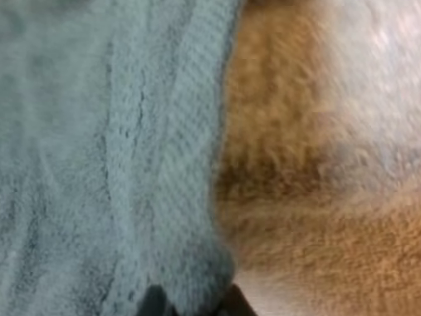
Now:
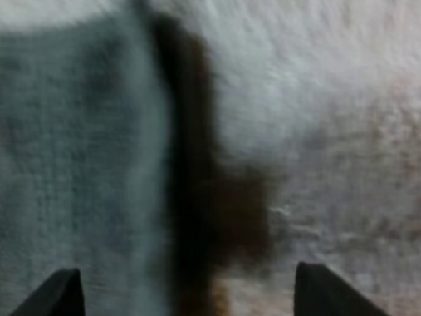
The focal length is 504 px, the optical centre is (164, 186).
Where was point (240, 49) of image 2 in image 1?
out of view
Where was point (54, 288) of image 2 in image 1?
on the gripper
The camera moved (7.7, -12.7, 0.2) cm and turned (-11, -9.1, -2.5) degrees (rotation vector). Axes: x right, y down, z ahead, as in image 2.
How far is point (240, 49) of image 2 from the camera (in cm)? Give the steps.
In image 1: out of view, so can't triangulate
Estimated depth ≈ 13.8 cm
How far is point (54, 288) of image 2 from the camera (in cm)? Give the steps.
In image 1: it moves with the camera, so can't triangulate
Estimated depth ≈ 8.6 cm
